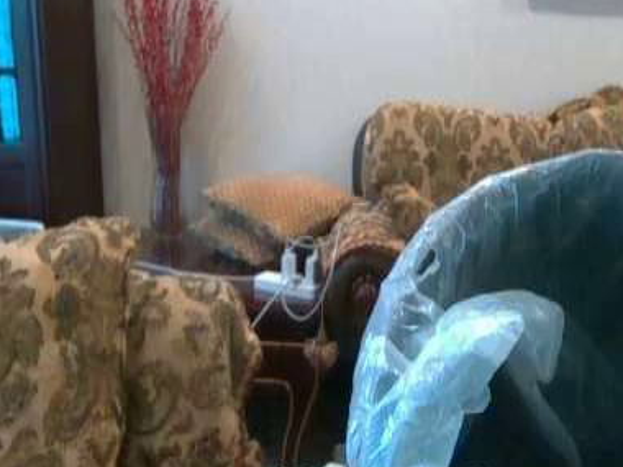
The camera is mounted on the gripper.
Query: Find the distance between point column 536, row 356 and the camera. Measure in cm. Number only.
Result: 18.1
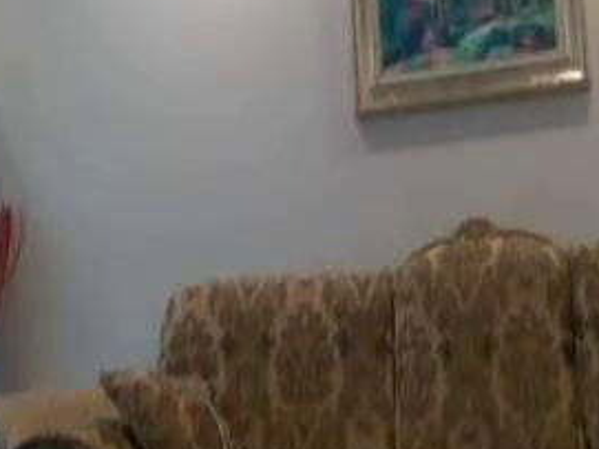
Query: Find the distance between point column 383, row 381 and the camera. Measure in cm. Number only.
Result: 207.9
